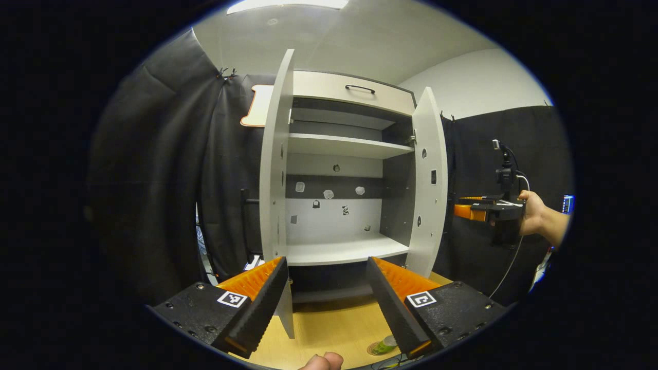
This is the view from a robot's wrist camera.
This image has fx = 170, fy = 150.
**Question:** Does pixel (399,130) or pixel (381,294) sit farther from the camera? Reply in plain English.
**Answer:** It would be pixel (399,130).

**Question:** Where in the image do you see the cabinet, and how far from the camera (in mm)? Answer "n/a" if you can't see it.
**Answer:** (339,205), 755mm

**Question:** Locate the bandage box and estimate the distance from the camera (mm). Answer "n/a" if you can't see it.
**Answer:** n/a

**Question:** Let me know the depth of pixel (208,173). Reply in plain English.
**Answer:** 635mm.

